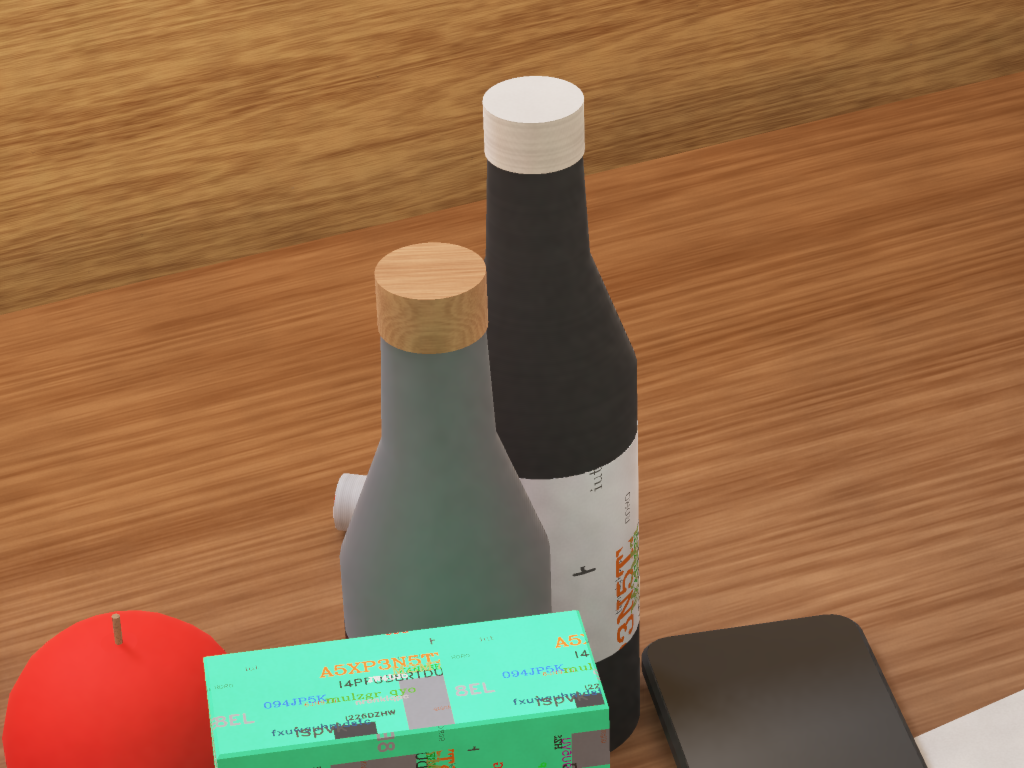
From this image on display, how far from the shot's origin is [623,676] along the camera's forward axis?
39.32 inches

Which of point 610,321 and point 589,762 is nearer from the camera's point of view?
point 589,762

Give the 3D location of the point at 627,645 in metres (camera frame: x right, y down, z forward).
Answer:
(0.038, 0.085, 0.995)

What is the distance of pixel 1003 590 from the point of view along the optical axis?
3.535ft

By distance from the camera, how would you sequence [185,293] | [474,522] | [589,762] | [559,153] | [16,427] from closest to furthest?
[589,762] → [474,522] → [559,153] → [16,427] → [185,293]

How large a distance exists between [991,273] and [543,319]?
0.387 meters

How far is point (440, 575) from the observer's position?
842mm

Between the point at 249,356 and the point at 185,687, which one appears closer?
the point at 185,687

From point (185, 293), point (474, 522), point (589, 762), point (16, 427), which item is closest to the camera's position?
point (589, 762)

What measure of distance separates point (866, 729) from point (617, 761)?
0.082 meters

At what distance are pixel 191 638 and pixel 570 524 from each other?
0.124 m

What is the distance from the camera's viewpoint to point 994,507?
1120mm

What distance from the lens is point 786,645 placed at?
103.9 centimetres

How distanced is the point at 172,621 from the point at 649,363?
306 mm

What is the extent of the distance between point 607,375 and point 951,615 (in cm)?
19.9

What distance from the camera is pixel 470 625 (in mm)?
754

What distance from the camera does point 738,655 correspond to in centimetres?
103.6

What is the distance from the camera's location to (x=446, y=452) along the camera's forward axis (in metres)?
0.833

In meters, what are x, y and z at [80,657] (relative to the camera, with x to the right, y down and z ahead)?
(-0.133, 0.084, 0.943)

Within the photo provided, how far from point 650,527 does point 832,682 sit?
0.393 feet

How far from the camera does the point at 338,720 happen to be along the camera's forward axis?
28.54 inches

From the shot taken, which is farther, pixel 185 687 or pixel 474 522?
pixel 185 687

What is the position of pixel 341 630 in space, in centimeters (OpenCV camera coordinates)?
(-6.0, 8.6, 106.9)
